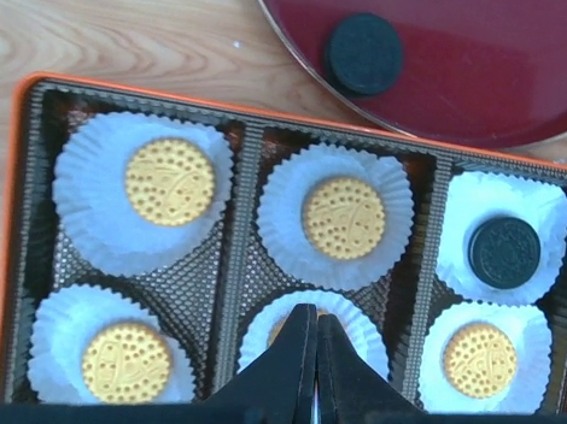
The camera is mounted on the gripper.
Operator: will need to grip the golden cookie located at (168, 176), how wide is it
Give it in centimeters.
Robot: around 4.6 centimeters
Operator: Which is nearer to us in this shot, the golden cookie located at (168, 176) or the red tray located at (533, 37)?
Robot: the golden cookie
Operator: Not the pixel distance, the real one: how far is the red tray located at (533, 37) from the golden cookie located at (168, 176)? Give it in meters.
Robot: around 0.246 meters
